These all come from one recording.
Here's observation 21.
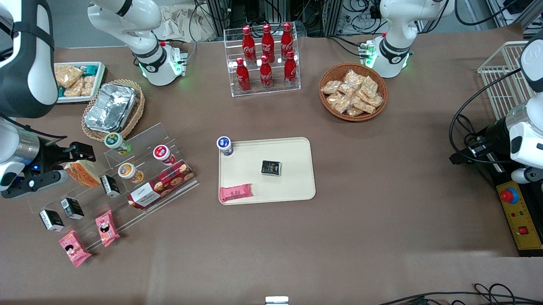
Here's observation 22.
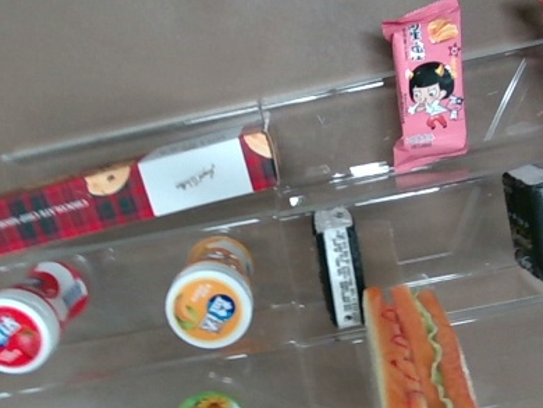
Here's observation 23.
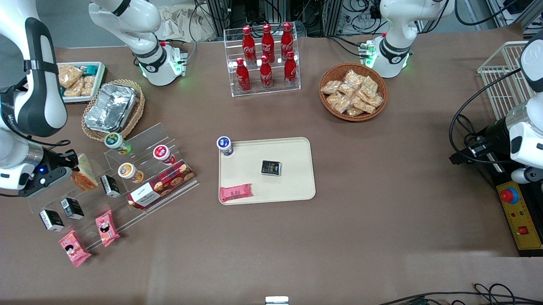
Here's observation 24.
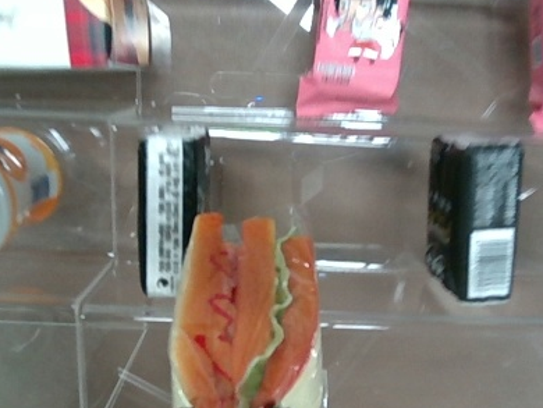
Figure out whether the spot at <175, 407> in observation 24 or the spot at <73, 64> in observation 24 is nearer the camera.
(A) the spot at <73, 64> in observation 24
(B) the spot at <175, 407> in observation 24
(B)
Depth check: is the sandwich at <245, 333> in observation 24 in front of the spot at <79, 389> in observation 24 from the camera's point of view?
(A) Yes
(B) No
(A)
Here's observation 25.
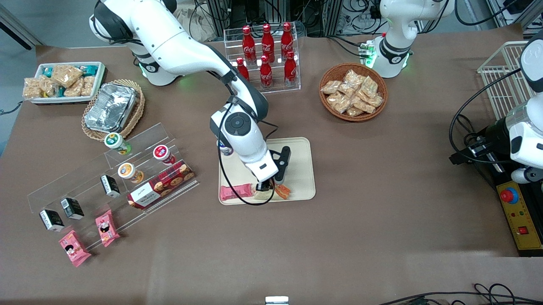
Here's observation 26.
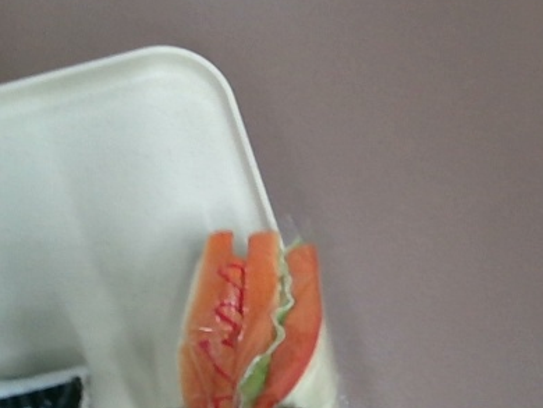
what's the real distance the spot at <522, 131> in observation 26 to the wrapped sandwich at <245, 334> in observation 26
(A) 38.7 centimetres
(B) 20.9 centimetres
(B)
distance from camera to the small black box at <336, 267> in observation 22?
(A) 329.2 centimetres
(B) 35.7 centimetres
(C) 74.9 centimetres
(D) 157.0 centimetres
(B)
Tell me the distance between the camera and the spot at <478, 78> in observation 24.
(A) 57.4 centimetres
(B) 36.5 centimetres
(B)
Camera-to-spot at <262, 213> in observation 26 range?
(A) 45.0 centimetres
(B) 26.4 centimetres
(B)
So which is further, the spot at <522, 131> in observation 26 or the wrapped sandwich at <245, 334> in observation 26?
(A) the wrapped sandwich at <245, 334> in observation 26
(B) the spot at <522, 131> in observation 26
(B)
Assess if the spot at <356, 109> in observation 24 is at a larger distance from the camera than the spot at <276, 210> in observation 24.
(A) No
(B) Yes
(A)
